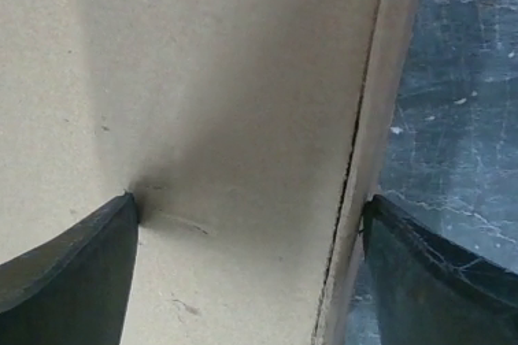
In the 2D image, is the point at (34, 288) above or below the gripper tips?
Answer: below
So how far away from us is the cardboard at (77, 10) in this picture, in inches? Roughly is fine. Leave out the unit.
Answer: 5
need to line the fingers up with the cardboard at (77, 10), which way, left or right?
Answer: left
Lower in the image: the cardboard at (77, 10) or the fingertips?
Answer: the fingertips
